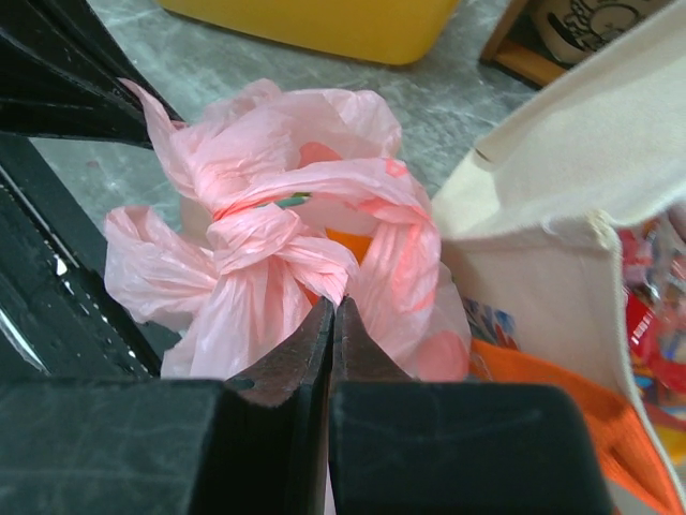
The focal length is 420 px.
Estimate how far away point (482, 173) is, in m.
0.365
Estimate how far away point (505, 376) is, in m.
0.225
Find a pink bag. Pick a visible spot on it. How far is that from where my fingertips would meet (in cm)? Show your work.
Where the fingertips would meet: pixel (335, 307), depth ≈ 14.9 cm
Pink bag: pixel (263, 147), depth ≈ 17.6 cm
Forward = object depth - fingertip depth = 17.6 - 14.9 = 2.7 cm
Right of the fingertips ≈ -3.1 cm
Down from the fingertips ≈ -6.4 cm
Straight-line distance = √(forward² + right² + down²) = √(2.7² + (-3.1)² + (-6.4)²) = 7.6 cm
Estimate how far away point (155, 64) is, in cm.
38.8
